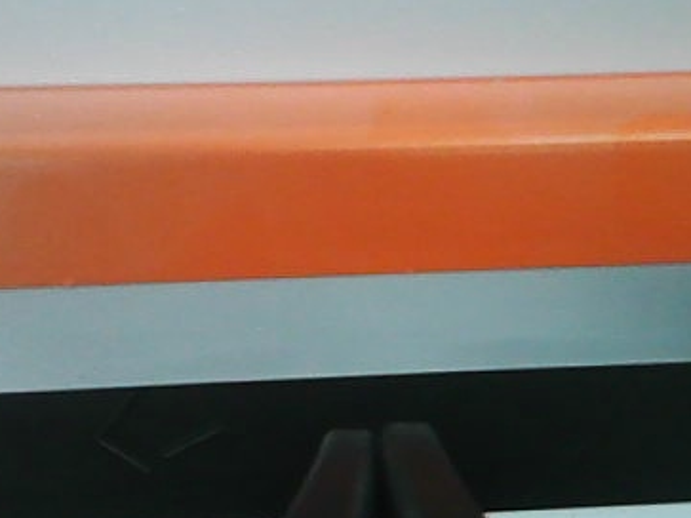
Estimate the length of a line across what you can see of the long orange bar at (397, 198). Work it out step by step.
Real size ≈ 3.1 cm
Opposite edges: (395, 80), (399, 270)
Apparent size = √((399 − 395)² + (270 − 80)²) = 190 px
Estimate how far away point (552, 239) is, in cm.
14.2
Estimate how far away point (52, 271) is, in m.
0.144
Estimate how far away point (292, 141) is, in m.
0.135
